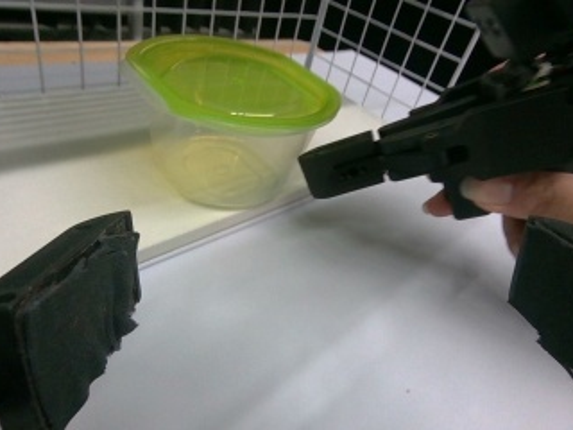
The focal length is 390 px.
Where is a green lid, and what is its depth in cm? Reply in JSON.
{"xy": [228, 85], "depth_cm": 22.9}
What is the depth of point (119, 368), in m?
0.149
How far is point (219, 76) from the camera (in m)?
0.229
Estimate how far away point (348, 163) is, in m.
0.193
